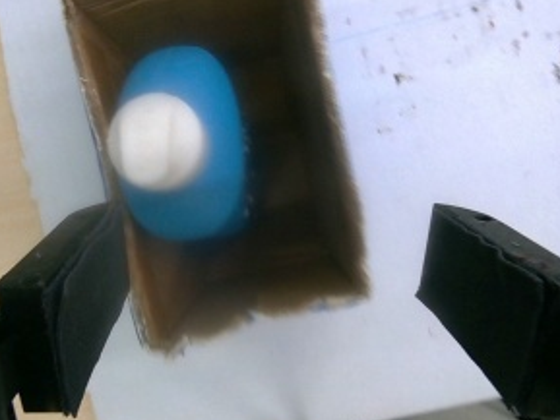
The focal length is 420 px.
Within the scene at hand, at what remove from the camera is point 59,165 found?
1.072ft

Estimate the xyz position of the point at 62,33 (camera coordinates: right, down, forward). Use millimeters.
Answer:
(-177, -144, 326)

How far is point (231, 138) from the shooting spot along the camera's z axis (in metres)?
0.165

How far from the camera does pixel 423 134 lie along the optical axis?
1.097 feet

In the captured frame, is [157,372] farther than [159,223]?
Yes

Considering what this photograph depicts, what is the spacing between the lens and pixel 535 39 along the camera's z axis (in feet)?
1.103

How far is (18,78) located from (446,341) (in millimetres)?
403

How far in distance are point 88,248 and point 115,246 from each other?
0.014m

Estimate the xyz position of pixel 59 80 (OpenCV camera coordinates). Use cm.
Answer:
(-18.0, -10.6, 32.6)

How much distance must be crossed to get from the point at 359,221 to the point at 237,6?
0.132 m

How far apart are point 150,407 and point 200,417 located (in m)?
0.042

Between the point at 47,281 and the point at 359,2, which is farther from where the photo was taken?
the point at 359,2

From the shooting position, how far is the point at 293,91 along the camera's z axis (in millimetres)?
294

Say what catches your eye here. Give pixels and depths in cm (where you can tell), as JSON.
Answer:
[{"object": "open cardboard box", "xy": [328, 175]}, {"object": "blue bottle", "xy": [198, 146], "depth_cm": 13.9}]

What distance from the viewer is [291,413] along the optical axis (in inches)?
13.11

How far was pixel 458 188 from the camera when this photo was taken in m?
0.336

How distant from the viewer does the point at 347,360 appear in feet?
1.096

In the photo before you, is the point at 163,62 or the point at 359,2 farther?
the point at 359,2
